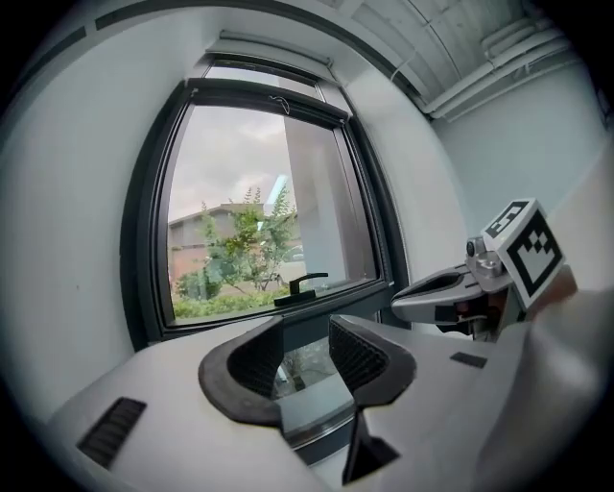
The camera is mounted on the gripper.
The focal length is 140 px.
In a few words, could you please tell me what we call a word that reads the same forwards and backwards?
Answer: A palindrome
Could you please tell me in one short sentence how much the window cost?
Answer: I'm sorry, but the photo can't show what the window cost.
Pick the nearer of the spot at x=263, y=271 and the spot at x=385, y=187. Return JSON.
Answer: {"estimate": "spot at x=263, y=271"}
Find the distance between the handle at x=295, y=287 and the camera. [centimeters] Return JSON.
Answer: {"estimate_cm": 38.1}
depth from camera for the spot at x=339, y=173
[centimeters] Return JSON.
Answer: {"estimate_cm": 56.2}
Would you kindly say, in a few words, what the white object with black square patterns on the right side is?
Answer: A cube with printed markers
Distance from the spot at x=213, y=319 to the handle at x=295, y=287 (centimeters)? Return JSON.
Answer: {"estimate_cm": 21.7}
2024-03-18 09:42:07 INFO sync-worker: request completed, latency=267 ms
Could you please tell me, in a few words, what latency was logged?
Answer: 267 ms
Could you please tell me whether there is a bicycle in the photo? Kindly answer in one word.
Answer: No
